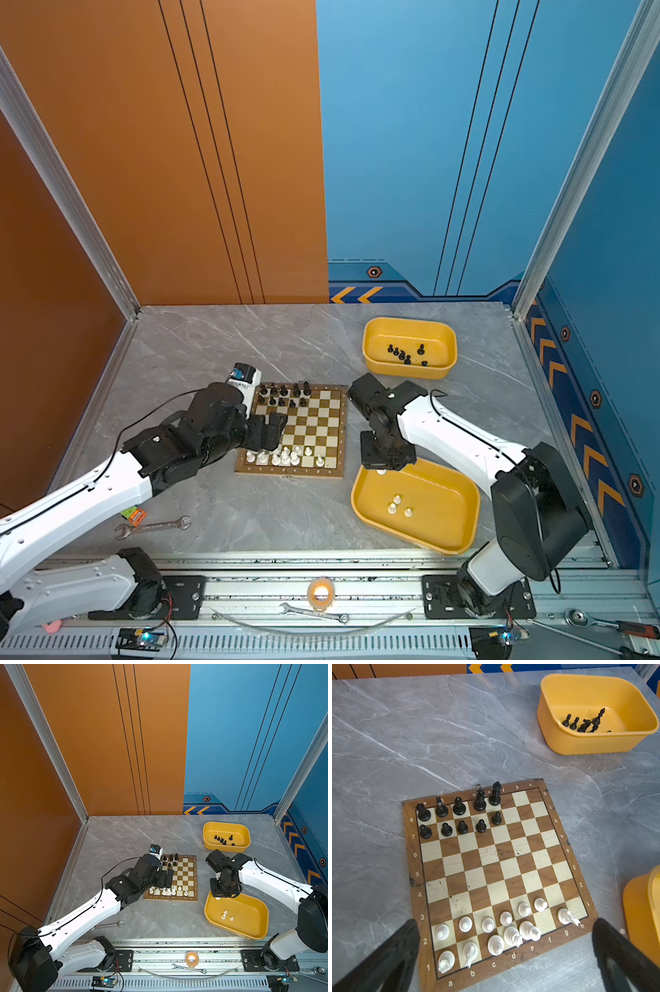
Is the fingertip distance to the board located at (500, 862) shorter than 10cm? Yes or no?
No.
